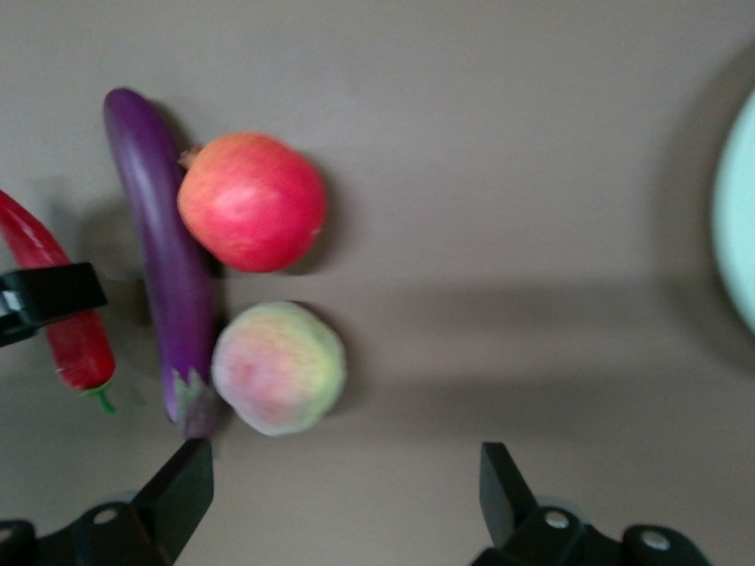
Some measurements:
**Question:** lateral delta fingertips to the eggplant
Use m.
**Answer:** 0.118 m left

**Question:** lateral delta fingertips to the chili
Use m.
**Answer:** 0.166 m left

**Question:** lateral delta fingertips to the apple
Use m.
**Answer:** 0.053 m left

